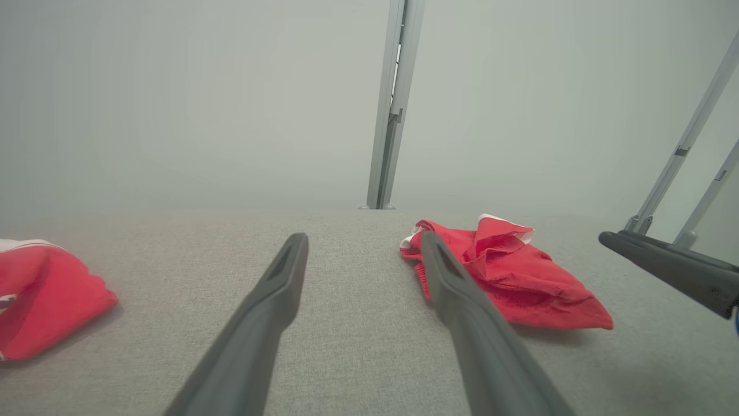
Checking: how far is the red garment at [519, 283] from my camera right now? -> approximately 255 millimeters
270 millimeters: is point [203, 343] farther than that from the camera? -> no
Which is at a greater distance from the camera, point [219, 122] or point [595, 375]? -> point [219, 122]
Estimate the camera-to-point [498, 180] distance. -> approximately 833 millimeters
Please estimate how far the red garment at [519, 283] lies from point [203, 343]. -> approximately 270 millimeters
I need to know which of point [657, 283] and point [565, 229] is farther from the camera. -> point [565, 229]
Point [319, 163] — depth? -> approximately 702 millimeters
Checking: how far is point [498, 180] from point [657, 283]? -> approximately 501 millimeters
